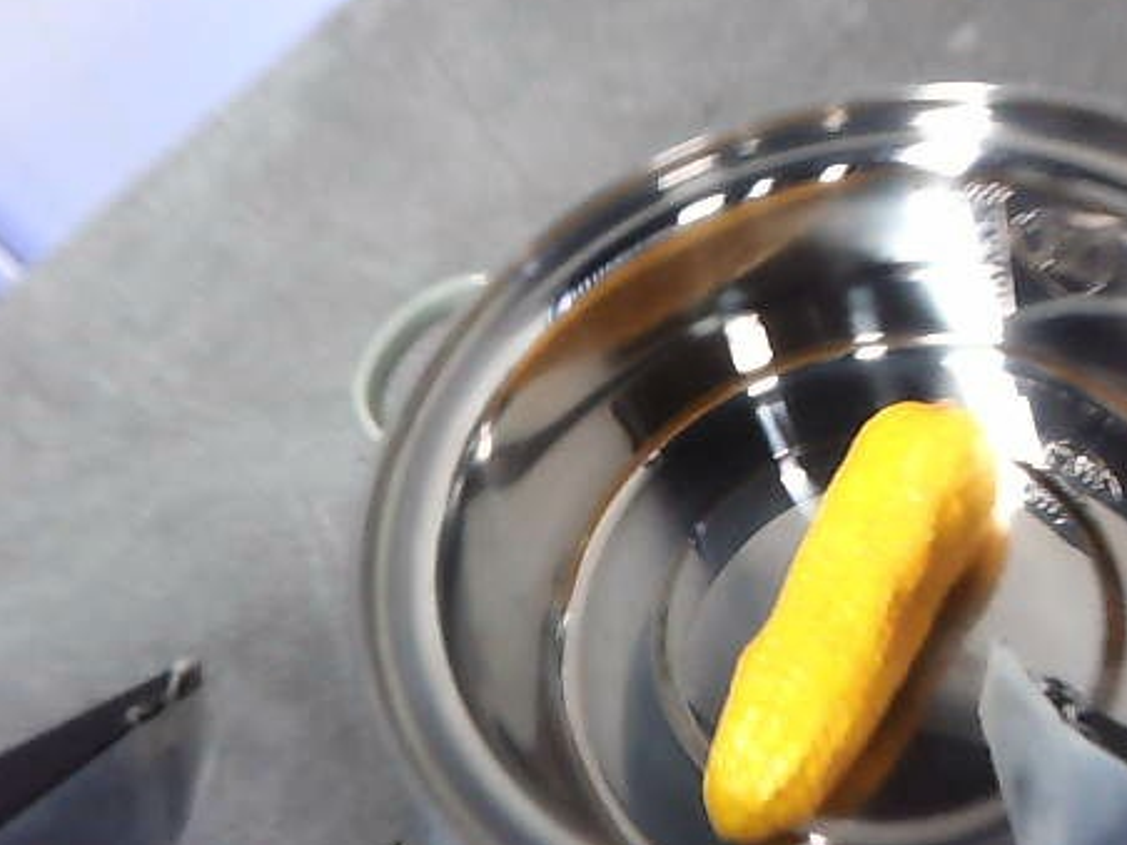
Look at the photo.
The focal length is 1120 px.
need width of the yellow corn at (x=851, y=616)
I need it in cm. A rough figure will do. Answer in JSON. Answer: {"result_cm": 4}
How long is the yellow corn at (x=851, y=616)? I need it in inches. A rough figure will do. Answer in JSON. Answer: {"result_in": 5}
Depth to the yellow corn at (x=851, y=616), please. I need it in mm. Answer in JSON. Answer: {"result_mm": 280}
